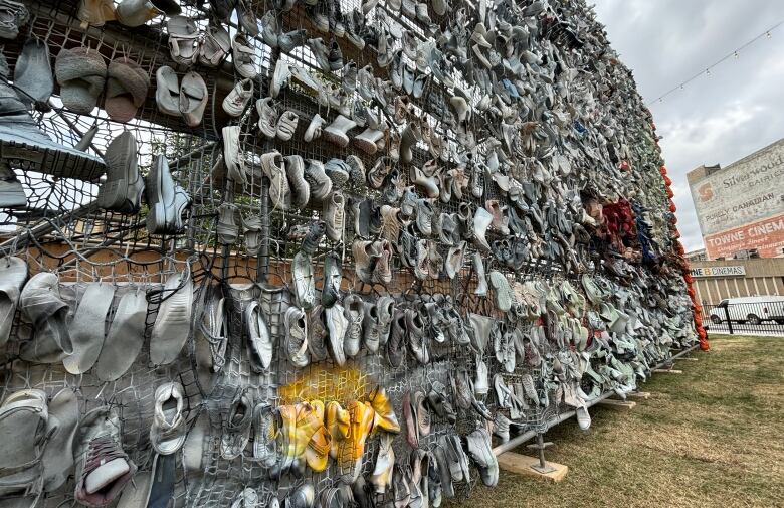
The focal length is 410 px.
Q1. what depth is the gray sneaker located at x=165, y=200 at
Give it in feet. Format: JSON
A1. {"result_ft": 3.9}

Q2. what depth is the wooden base block located at x=526, y=467 at
Give it in feet. Format: JSON
A2. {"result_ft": 7.5}

Q3. what depth is the spot at pixel x=328, y=387 at
Give it in feet. Format: JSON
A3. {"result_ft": 5.2}

Q4. what depth is the spot at pixel x=315, y=344 at
Give it in feet. Format: JSON
A4. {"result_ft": 4.9}

Q5. what depth is the spot at pixel x=280, y=388 at
Give it in feet. Format: JSON
A5. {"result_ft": 4.7}

Q6. what depth is the spot at pixel x=84, y=195 at
Give it in feet. Format: JSON
A6. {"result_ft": 3.9}

Q7. Compute the norm of the vector from the wooden base block located at x=526, y=467 to the spot at pixel x=315, y=344. Give it in feet. Format: JSON
A7. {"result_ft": 5.1}

Q8. In the actual world, the spot at pixel x=328, y=387 is how far from the gray sneaker located at x=165, y=200 in feet? Format: JSON
A8. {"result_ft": 2.9}

